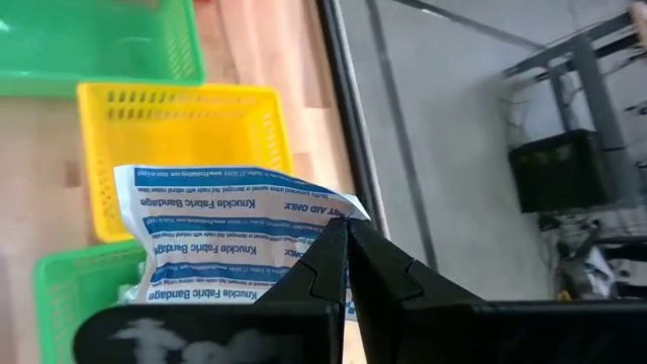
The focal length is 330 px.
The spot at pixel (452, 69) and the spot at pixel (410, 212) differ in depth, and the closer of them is the spot at pixel (410, 212).
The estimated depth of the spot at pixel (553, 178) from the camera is 207 cm.
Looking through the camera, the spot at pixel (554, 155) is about 206 cm away.
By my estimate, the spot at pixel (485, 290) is 197 cm from the camera.
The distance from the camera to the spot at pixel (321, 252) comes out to 8 cm.
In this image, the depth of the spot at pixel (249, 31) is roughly 38 cm.
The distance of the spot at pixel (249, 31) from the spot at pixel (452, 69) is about 213 cm.
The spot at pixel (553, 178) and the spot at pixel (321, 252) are 247 cm apart.
